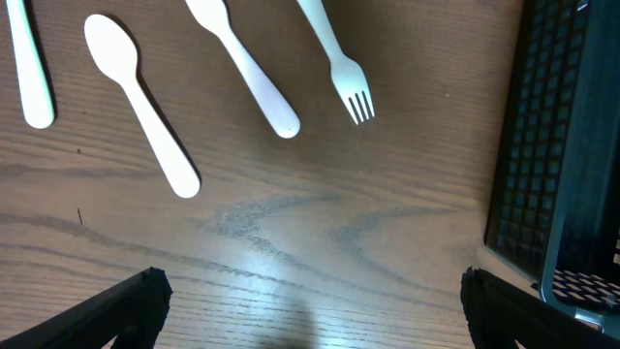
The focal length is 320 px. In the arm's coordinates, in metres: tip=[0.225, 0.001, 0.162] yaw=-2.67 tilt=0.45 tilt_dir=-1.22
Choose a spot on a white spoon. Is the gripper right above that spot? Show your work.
White spoon: at (108, 40)
Where the gripper would land: (298, 212)
Gap right in the picture ~ -0.158 m
Gap up in the picture ~ 0.140 m
Picture right, in the arm's axes = (cos(yaw), sin(yaw)) = (cos(-2.67), sin(-2.67)) = (-0.891, -0.454)
Picture up, in the arm's axes = (-sin(yaw), cos(yaw)) = (0.454, -0.891)
Move = gap right * picture right + gap up * picture up = -0.158 * (-0.891, -0.454) + 0.140 * (0.454, -0.891) = (0.204, -0.053) m
Target = tip + move = (0.225, 0.001) + (0.204, -0.053) = (0.429, -0.052) m
Distance to move = sqrt(0.204**2 + (-0.053)**2) = 0.211 m
Lined up (within 0.02 m)? 0.211 >= 0.02, so no
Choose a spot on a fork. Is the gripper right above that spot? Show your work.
Fork: at (350, 81)
Where the gripper would land: (298, 212)
Gap right in the picture ~ 0.040 m
Gap up in the picture ~ 0.110 m
Picture right, in the arm's axes = (cos(yaw), sin(yaw)) = (cos(-2.67), sin(-2.67)) = (-0.891, -0.454)
Picture up, in the arm's axes = (-sin(yaw), cos(yaw)) = (0.454, -0.891)
Move = gap right * picture right + gap up * picture up = 0.040 * (-0.891, -0.454) + 0.110 * (0.454, -0.891) = (0.014, -0.116) m
Target = tip + move = (0.225, 0.001) + (0.014, -0.116) = (0.239, -0.115) m
Distance to move = sqrt(0.014**2 + (-0.116)**2) = 0.117 m
Lined up (within 0.02 m)? 0.117 >= 0.02, so no
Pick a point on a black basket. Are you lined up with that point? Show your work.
Black basket: at (554, 214)
Where the gripper would land: (298, 212)
Gap right in the picture ~ 0.158 m
Gap up in the picture ~ 0.010 m
Picture right, in the arm's axes = (cos(yaw), sin(yaw)) = (cos(-2.67), sin(-2.67)) = (-0.891, -0.454)
Picture up, in the arm's axes = (-sin(yaw), cos(yaw)) = (0.454, -0.891)
Move = gap right * picture right + gap up * picture up = 0.158 * (-0.891, -0.454) + 0.010 * (0.454, -0.891) = (-0.136, -0.081) m
Target = tip + move = (0.225, 0.001) + (-0.136, -0.081) = (0.089, -0.080) m
Distance to move = sqrt((-0.136)**2 + (-0.081)**2) = 0.158 m
Lined up (within 0.02 m)? 0.158 >= 0.02, so no
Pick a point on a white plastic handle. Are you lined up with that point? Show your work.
White plastic handle: at (37, 106)
Where the gripper would land: (298, 212)
Gap right in the picture ~ -0.214 m
Gap up in the picture ~ 0.085 m
Picture right, in the arm's axes = (cos(yaw), sin(yaw)) = (cos(-2.67), sin(-2.67)) = (-0.891, -0.454)
Picture up, in the arm's axes = (-sin(yaw), cos(yaw)) = (0.454, -0.891)
Move = gap right * picture right + gap up * picture up = -0.214 * (-0.891, -0.454) + 0.085 * (0.454, -0.891) = (0.229, 0.021) m
Target = tip + move = (0.225, 0.001) + (0.229, 0.021) = (0.454, 0.022) m
Distance to move = sqrt(0.229**2 + 0.021**2) = 0.230 m
Lined up (within 0.02 m)? 0.230 >= 0.02, so no
